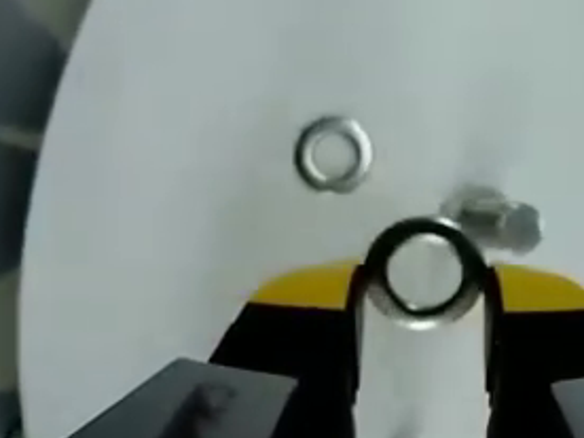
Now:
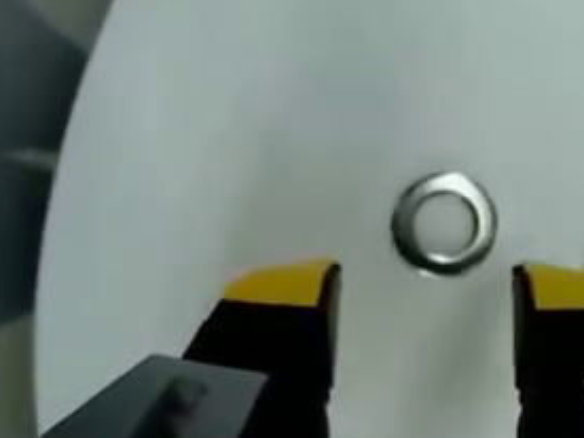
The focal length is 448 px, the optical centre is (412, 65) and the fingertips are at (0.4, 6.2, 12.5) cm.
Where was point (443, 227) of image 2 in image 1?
[332, 156]
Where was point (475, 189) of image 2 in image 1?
[362, 131]
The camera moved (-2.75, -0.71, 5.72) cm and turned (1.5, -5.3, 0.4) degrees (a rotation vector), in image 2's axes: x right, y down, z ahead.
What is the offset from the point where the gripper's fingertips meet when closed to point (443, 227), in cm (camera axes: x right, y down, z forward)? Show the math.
Match in image 1: (332, 156)
Lens distortion: small
With the camera's turn undone = (332, 156) rotated by (-1.5, 5.3, -0.4) degrees = (375, 168)
Parallax in x = 375 − 443 = -68 px
Pixels from centre = 375 − 412 = -37 px
Depth = (focal length × move right − pixels from centre × move ahead) ÷ parallax = (448 × (-2.75) − (-37) × 5.72) ÷ (-68) = (-1232 − (-211.64)) ÷ (-68) = -1020.36 ÷ (-68) = 15.0 cm
Right of the camera ≈ 1.1 cm
Down from the camera ≈ 5.7 cm
From the fingertips = (right, down, depth) − fingertips = (1.1, 5.7, 15.0) − (0.4, 6.2, 12.5) = (0.7, -0.5, 2.5) cm
If I closed now, would that point be between the fingertips? no
